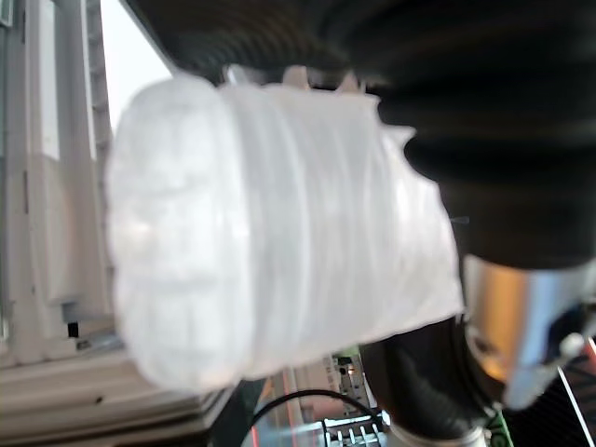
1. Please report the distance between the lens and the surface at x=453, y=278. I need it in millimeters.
133 millimeters
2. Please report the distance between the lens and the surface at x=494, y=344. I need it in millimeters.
108 millimeters
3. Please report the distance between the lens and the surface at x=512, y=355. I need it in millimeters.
107 millimeters
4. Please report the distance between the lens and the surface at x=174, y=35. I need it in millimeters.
85 millimeters
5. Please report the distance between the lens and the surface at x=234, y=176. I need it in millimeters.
103 millimeters
